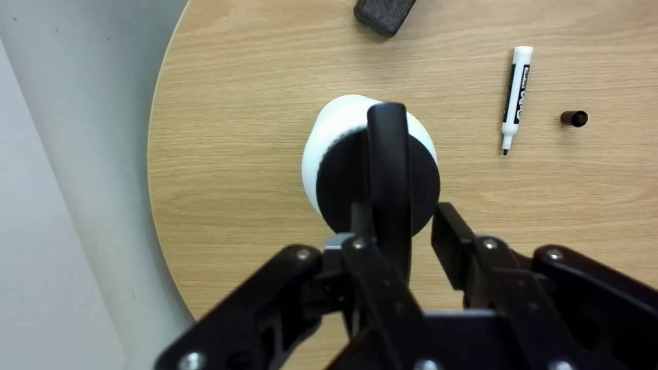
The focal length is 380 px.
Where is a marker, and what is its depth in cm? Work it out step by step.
Pixel: (522, 58)
Endpoints: (505, 155), (524, 46)
Apparent size = √((524 − 505)² + (155 − 46)²) = 111 px
Real size ≈ 11.8 cm
Distance from the camera = focal length × real size / apparent size = 380 × 11.8 / 111 = 40.4 cm
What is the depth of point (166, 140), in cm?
42.6
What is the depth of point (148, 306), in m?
0.48
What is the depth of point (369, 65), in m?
0.41
